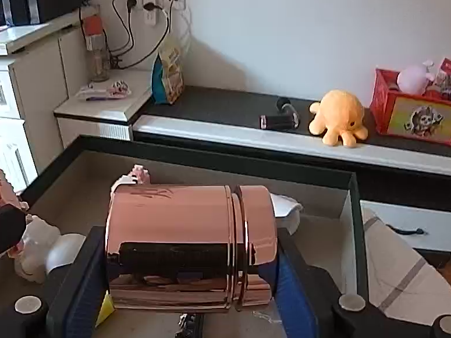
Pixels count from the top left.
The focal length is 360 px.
the shiny rose-gold metal cylinder at (181, 247) width estimate ... 5 cm
depth of the box at (427, 118) ... 100 cm
